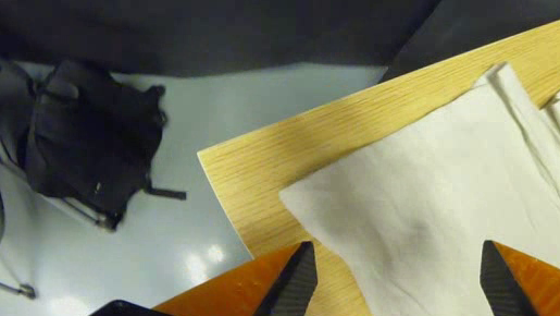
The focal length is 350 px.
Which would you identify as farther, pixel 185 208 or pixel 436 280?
pixel 185 208

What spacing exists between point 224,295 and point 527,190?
25.6cm

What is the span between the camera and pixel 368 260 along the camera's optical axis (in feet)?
0.722

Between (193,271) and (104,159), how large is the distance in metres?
0.406

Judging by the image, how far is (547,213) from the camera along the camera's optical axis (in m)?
0.231

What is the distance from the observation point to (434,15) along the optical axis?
63.4 cm

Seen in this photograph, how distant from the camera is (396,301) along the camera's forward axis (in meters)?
0.213

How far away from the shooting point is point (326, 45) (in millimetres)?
846

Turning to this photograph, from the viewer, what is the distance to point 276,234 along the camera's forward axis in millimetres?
222

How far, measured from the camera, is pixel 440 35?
67.0 cm

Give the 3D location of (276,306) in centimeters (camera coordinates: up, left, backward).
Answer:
(-5.6, 0.5, -10.9)

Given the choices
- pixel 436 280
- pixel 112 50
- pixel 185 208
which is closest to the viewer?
pixel 436 280

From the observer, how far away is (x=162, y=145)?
0.970 meters

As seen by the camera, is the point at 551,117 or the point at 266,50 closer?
the point at 551,117

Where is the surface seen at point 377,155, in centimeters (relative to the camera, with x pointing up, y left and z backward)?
(0.2, -6.9, -24.0)

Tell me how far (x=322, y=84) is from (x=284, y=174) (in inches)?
33.96

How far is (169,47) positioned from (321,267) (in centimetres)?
71.8

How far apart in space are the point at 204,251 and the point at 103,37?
64.4 centimetres

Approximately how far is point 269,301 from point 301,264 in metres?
0.036

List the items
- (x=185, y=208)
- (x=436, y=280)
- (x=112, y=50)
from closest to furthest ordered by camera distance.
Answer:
(x=436, y=280), (x=112, y=50), (x=185, y=208)

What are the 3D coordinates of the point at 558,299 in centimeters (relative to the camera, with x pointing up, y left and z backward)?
(-5.8, -8.0, -7.7)

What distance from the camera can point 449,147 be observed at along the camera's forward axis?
0.803 ft

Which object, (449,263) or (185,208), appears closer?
(449,263)
